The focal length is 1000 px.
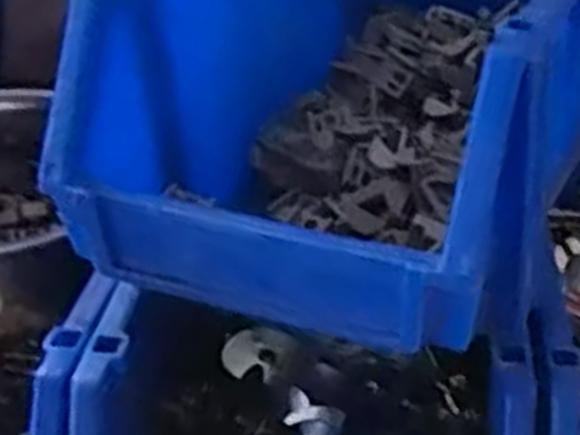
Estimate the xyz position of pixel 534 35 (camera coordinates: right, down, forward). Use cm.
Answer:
(9.4, -7.0, 37.6)

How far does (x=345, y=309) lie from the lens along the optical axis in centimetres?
39.8

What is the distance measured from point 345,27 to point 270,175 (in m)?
0.16

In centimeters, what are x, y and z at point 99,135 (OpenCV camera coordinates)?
(-8.1, -3.5, 45.6)

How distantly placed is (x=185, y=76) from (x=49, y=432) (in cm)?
17.9

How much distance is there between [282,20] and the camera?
587 mm

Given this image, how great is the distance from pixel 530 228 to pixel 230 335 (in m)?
0.26

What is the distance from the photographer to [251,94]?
1.869 feet

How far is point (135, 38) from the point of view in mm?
468

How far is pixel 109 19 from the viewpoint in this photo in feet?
1.49

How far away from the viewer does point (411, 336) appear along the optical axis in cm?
39.1

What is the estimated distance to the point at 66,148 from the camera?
44.9cm

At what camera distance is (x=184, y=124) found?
0.51 meters

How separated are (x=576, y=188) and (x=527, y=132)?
1.035 feet

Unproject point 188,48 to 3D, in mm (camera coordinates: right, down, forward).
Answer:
(-47, -82, 504)

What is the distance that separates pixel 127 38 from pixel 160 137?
0.05m

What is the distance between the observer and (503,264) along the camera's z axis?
1.363 feet
